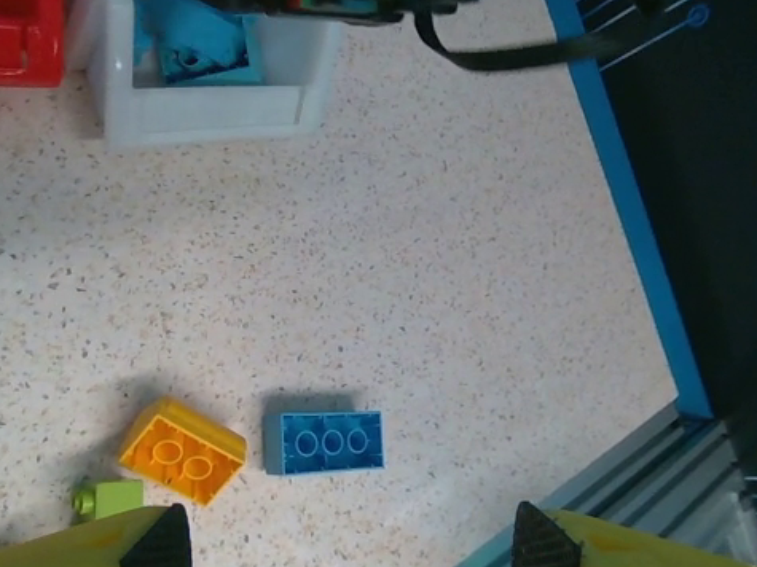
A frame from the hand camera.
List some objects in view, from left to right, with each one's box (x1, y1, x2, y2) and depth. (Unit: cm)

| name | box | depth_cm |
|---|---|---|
| orange toy brick | [120, 398, 247, 505] | 27.8 |
| blue toy brick | [265, 413, 384, 475] | 31.7 |

